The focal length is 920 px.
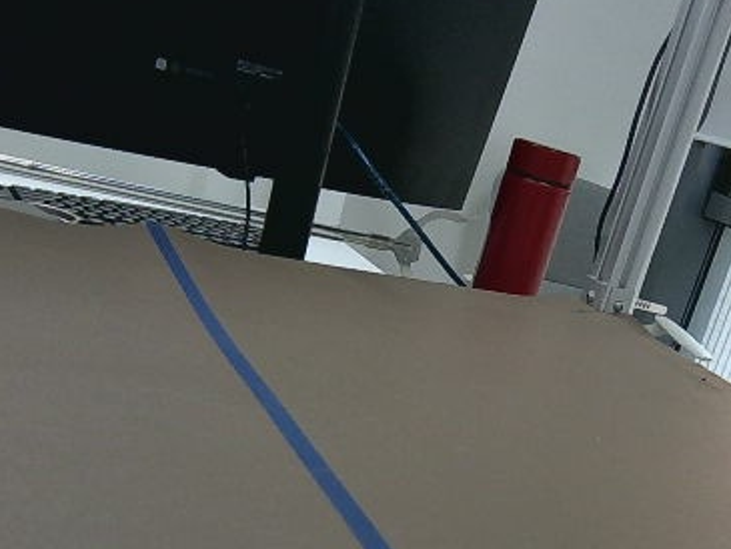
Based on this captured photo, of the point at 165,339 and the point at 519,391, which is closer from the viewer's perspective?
the point at 165,339

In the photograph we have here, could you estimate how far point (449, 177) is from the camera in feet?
3.086

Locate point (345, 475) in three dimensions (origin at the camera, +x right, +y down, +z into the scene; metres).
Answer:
(-0.008, 0.078, 0.356)

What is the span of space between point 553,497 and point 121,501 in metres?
0.179

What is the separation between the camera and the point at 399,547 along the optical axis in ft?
1.025

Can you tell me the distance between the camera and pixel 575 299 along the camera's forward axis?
2.641 ft

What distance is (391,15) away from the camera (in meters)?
0.822

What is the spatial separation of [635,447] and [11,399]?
299 millimetres

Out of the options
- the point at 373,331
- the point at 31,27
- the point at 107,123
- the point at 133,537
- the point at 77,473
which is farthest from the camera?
the point at 107,123

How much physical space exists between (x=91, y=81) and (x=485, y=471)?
1.517 feet

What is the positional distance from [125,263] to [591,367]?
29.9cm

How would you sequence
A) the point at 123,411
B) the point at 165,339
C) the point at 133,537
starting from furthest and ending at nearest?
1. the point at 165,339
2. the point at 123,411
3. the point at 133,537

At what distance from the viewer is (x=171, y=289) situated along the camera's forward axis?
0.530m

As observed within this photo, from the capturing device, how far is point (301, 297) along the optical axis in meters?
0.586

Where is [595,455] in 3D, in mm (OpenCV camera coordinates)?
(114, 90, 446)

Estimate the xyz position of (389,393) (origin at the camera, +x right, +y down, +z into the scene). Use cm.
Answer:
(1.2, 5.9, 45.8)

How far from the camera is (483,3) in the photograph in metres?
0.871

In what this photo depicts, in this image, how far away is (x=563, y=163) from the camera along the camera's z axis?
31.79 inches

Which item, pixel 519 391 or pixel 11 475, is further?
pixel 519 391

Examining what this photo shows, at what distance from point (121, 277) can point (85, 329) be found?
9.0 cm

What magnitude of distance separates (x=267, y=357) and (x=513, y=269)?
40.6cm

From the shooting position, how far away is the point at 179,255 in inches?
23.66

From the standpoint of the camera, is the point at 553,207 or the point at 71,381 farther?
the point at 553,207
